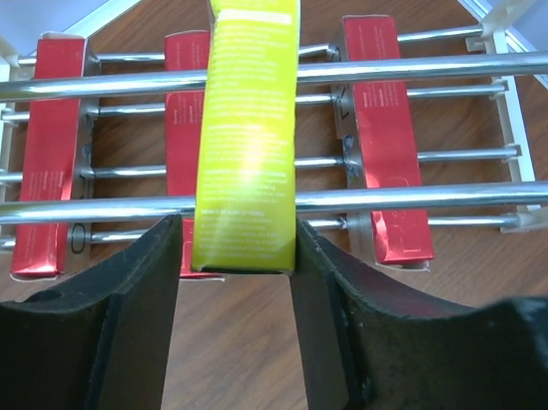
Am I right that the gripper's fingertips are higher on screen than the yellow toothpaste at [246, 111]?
no
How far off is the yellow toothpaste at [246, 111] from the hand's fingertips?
4.5 cm
